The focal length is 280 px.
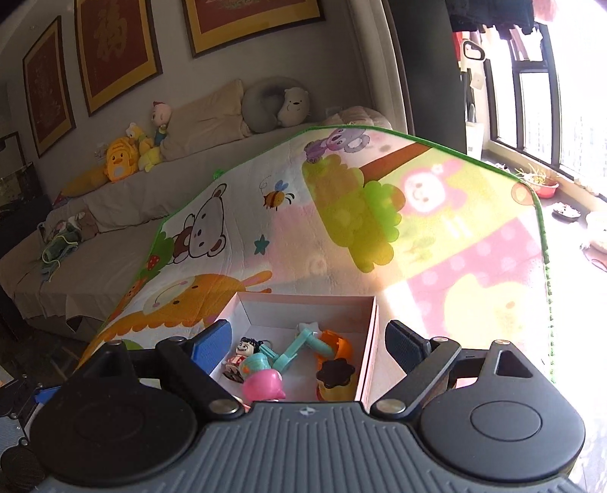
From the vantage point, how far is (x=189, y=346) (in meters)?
0.107

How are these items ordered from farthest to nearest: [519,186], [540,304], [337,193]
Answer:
[337,193] > [519,186] > [540,304]

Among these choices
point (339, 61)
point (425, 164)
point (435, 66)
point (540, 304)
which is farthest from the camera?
point (339, 61)

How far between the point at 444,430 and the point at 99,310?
3.999ft

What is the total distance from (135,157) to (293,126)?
3.210 feet

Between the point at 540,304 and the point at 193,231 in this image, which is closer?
the point at 540,304

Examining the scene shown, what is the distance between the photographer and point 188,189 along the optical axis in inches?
49.92

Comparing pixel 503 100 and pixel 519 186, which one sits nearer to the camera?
pixel 519 186

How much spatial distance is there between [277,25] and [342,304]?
4.429 feet

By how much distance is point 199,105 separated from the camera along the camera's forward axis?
120.5cm

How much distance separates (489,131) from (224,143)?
321.8cm

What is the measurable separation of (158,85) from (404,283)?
5.315 feet

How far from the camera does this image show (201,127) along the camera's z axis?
3.867 feet

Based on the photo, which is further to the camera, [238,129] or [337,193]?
[238,129]

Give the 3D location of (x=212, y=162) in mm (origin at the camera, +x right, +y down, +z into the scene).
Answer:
(-424, -426, 1194)

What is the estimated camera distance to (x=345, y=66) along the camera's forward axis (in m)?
1.081

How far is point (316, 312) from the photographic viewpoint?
1.202 ft

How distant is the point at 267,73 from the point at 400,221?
3.726 ft

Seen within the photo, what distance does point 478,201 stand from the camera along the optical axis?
375 mm

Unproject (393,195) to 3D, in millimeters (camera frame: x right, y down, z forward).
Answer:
(147, -103, 454)

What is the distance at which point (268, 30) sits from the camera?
3.388ft

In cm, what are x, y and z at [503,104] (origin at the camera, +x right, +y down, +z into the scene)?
(229.5, -176.1, 233.0)

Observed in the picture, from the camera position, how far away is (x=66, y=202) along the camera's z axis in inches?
58.73
